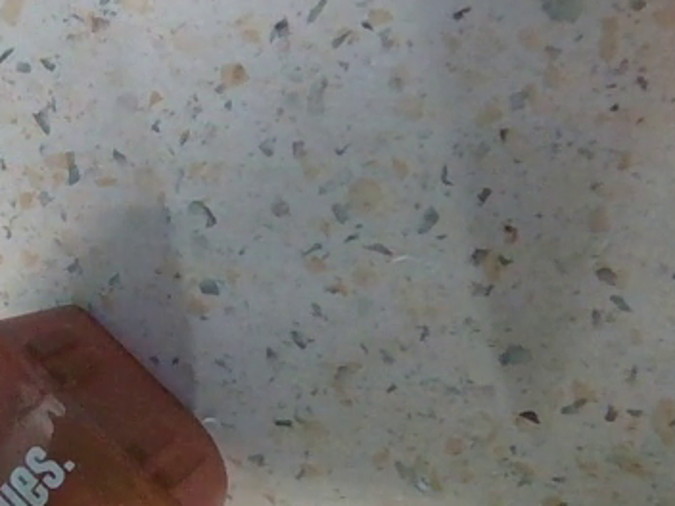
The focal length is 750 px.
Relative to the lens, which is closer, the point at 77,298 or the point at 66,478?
the point at 66,478

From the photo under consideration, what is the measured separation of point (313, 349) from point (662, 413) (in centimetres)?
4.5

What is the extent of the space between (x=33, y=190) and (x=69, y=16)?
26 millimetres

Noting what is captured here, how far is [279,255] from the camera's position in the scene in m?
0.104

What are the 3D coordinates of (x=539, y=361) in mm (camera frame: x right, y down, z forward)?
(26, 14, 97)

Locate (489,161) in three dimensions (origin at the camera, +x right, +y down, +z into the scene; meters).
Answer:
(0.019, -0.011, 0.097)

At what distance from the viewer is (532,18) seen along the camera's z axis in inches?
3.73

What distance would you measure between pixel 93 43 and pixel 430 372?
0.219 ft

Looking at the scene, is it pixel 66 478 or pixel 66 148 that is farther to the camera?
pixel 66 148

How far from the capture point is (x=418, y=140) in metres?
0.099

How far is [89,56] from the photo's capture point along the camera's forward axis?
108mm

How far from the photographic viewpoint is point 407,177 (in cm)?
9.9

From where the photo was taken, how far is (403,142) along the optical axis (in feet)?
0.325

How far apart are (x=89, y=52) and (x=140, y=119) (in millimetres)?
13

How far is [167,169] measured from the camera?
0.106 meters

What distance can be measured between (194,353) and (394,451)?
1.24 inches

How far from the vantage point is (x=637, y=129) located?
9.3 centimetres

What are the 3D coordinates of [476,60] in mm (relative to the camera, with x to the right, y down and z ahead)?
(17, -24, 96)

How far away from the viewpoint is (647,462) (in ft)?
0.313
